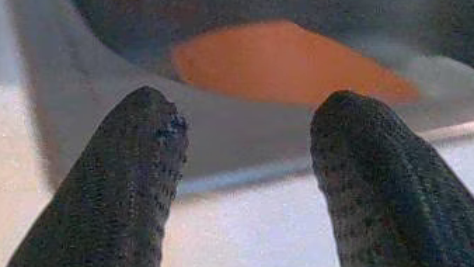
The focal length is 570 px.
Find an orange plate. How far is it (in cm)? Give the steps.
Position in the image: (282, 62)
Opposite edges: (173, 50), (393, 72)
Span in the image = sqrt((393 - 173)**2 + (72 - 50)**2) = 221 px
Actual span ~ 19.7 cm
Distance from the camera = focal length * actual span / span in the image = 570 * 19.7 / 221 = 50.8 cm
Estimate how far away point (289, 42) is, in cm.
53.2
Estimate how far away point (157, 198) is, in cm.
7.6
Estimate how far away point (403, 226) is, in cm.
6.7
